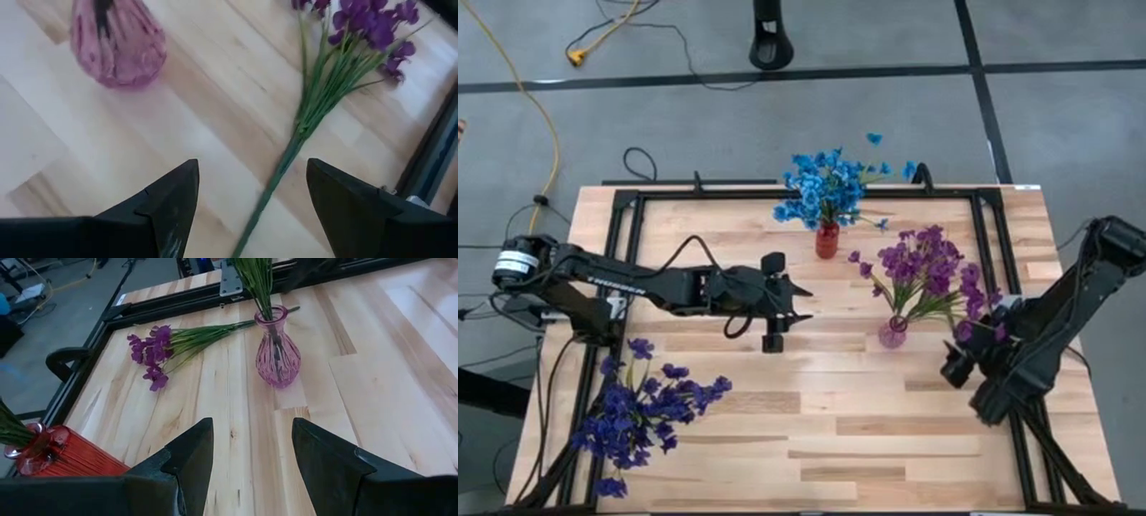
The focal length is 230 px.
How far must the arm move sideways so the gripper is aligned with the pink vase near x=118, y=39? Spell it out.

Left by eight centimetres

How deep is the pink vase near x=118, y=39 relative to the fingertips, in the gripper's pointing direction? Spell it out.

Five centimetres

